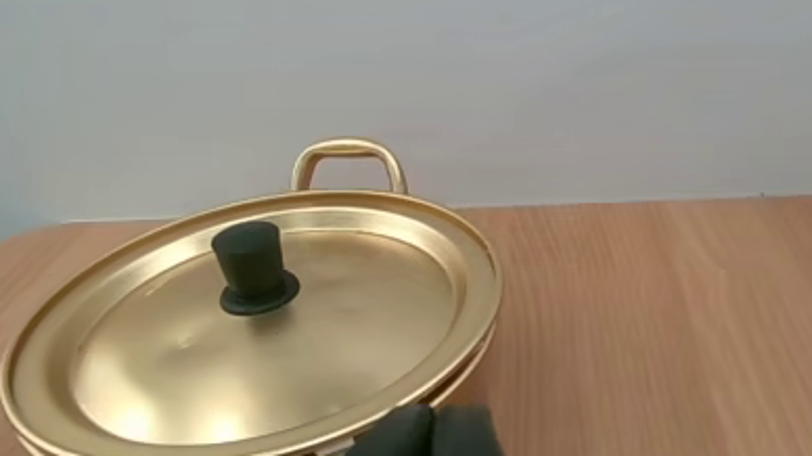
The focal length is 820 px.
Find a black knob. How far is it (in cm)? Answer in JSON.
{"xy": [258, 270], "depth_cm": 27.2}
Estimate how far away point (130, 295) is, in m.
0.304
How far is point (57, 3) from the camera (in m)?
0.446
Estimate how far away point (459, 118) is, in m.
0.477
